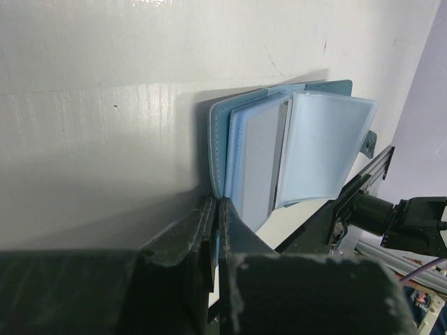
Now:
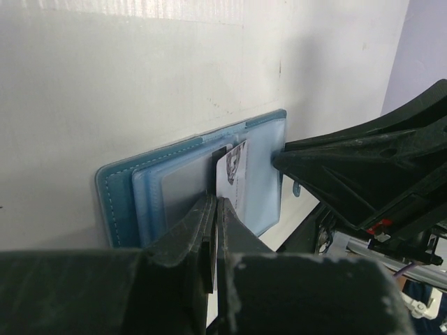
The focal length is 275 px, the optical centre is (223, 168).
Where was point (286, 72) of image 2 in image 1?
[329, 49]
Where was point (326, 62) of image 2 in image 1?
[362, 49]
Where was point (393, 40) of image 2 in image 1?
[420, 42]
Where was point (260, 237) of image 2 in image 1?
[288, 208]
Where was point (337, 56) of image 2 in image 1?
[371, 45]
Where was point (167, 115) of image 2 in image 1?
[238, 62]
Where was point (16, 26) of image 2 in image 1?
out of view
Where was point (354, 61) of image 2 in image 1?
[384, 54]
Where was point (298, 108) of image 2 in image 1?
hidden
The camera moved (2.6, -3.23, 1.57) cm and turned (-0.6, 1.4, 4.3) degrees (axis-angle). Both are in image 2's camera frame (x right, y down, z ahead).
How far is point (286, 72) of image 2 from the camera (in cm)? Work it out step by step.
Match in image 1: (329, 49)
Lens distortion: small
With the camera's turn undone = (329, 49) rotated by (0.6, -1.4, -4.3) degrees = (313, 39)
Parallax in y = 39 - 72 = -33 px
Pixels from centre = 39 - 168 = -129 px
Depth = (focal length * move down - pixels from centre * move ahead) / parallax = (275 * (-3.23) - (-129) * 1.57) / (-33) = (-888.25 - (-202.53)) / (-33) = -685.72 / (-33) = 20.8 cm
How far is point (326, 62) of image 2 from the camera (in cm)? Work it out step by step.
Match in image 1: (362, 49)
Lens distortion: small
With the camera's turn undone = (362, 49) rotated by (0.6, -1.4, -4.3) degrees = (345, 37)
Parallax in y = 37 - 62 = -25 px
Pixels from centre = 37 - 168 = -131 px
Depth = (focal length * move down - pixels from centre * move ahead) / parallax = (275 * (-3.23) - (-131) * 1.57) / (-25) = (-888.25 - (-205.67)) / (-25) = -682.58 / (-25) = 27.3 cm
